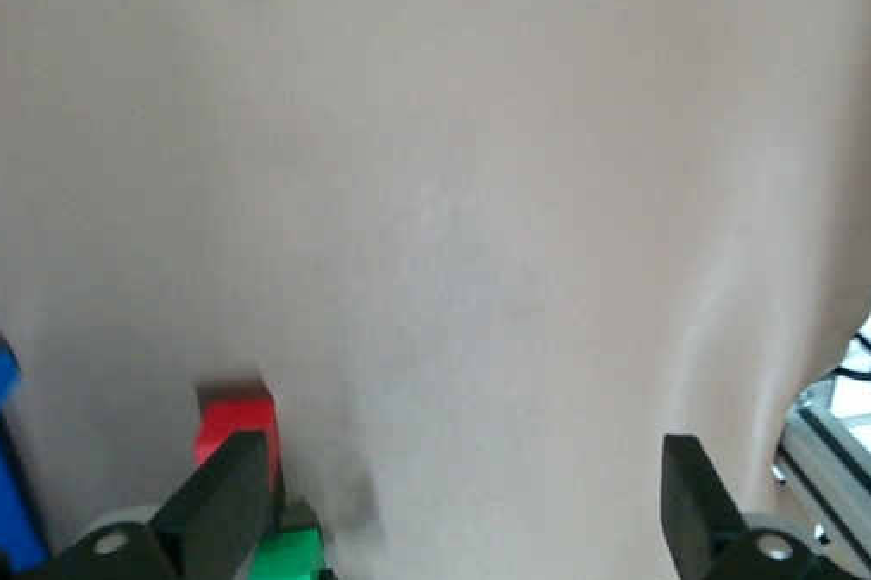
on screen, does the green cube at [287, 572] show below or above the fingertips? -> below
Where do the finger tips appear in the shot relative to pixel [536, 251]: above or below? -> below
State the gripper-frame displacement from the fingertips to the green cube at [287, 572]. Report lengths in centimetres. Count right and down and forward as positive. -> (-12.3, 16.6, 21.8)
